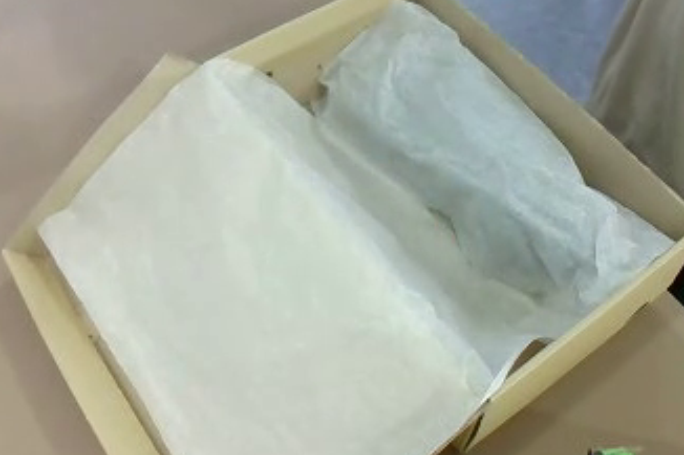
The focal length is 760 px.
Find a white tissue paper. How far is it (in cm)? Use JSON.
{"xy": [296, 317], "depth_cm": 47.5}
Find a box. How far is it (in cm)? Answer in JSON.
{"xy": [296, 49], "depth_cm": 60.0}
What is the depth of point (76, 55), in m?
0.72
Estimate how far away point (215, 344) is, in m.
0.50
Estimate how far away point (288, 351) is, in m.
0.47
